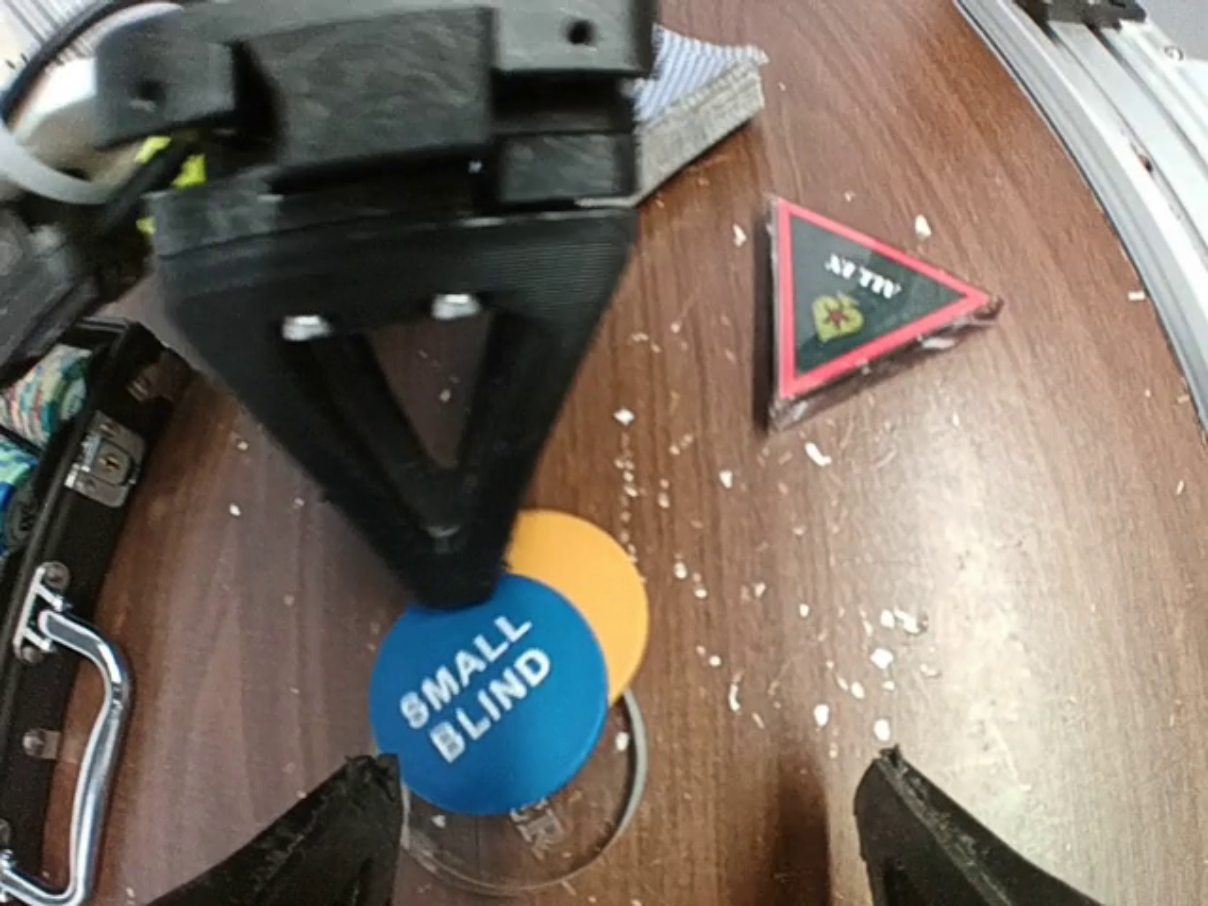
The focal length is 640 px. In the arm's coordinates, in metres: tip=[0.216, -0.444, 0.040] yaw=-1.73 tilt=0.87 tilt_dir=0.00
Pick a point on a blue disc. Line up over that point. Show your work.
Blue disc: pixel (487, 693)
Where the gripper would land: (657, 784)
Error right in the image ≈ -0.029 m
Error up in the image ≈ 0.017 m
Image right, in the arm's axes = (cos(yaw), sin(yaw)) = (cos(-1.73), sin(-1.73)) = (-0.159, -0.987)
Image up, in the arm's axes = (-sin(yaw), cos(yaw)) = (0.987, -0.159)
Move = error right × image right + error up × image up = -0.029 × (-0.159, -0.987) + 0.017 × (0.987, -0.159) = (0.021, 0.026) m
Goal = tip + move = (0.216, -0.444) + (0.021, 0.026) = (0.237, -0.418) m
Distance to move = √(0.021² + 0.026²) = 0.033 m
Lined up already (within 0.02 m)? 0.033 ≥ 0.02, so no
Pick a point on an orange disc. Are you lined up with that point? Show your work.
Orange disc: pixel (563, 552)
Where the gripper would land: (657, 784)
Error right in the image ≈ -0.017 m
Error up in the image ≈ 0.047 m
Image right, in the arm's axes = (cos(yaw), sin(yaw)) = (cos(-1.73), sin(-1.73)) = (-0.159, -0.987)
Image up, in the arm's axes = (-sin(yaw), cos(yaw)) = (0.987, -0.159)
Move = error right × image right + error up × image up = -0.017 × (-0.159, -0.987) + 0.047 × (0.987, -0.159) = (0.049, 0.009) m
Goal = tip + move = (0.216, -0.444) + (0.049, 0.009) = (0.265, -0.435) m
Distance to move = √(0.049² + 0.009²) = 0.050 m
Lined up (within 0.02 m)? 0.050 ≥ 0.02, so no
